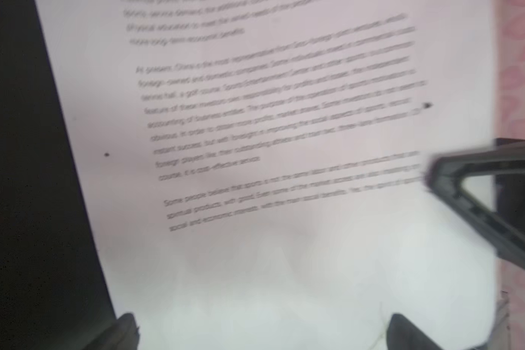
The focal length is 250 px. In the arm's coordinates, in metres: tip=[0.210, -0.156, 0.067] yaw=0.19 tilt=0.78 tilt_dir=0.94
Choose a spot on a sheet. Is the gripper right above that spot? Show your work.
Sheet: pixel (267, 90)
Spot straight below the gripper: (197, 286)
Offset right in the image ≈ 0.023 m
Offset up in the image ≈ 0.096 m
Image right, in the arm's axes = (cos(yaw), sin(yaw)) = (cos(0.19), sin(0.19)) = (0.982, 0.189)
Image up, in the arm's axes = (-sin(yaw), cos(yaw)) = (-0.189, 0.982)
Move = offset right * image right + offset up * image up = 0.023 * (0.982, 0.189) + 0.096 * (-0.189, 0.982) = (0.004, 0.099) m
Target = tip + move = (0.210, -0.156) + (0.004, 0.099) = (0.214, -0.057) m
Length of the move = sqrt(0.004^2 + 0.099^2) = 0.099 m
Lined up (within 0.02 m)? 0.099 >= 0.02, so no
